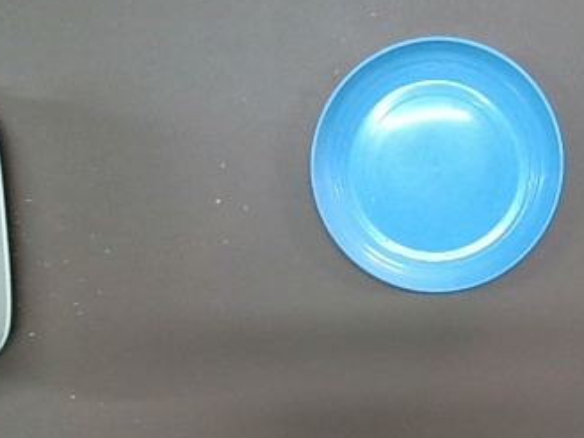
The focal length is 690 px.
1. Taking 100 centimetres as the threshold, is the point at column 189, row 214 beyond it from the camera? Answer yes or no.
No
